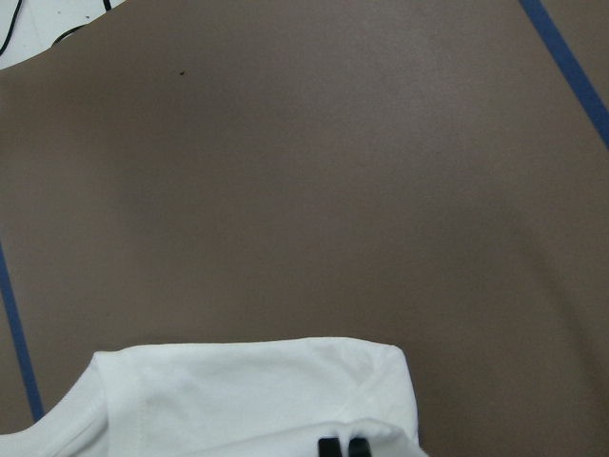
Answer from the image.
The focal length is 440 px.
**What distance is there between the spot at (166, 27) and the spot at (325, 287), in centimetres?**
21.9 centimetres.

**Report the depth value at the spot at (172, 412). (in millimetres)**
269 millimetres.

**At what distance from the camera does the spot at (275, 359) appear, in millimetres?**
261 millimetres.

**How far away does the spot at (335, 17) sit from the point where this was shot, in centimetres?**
28.4 centimetres.

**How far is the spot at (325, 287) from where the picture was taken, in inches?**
10.2 inches.

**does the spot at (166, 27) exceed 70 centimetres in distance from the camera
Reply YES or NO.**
NO.

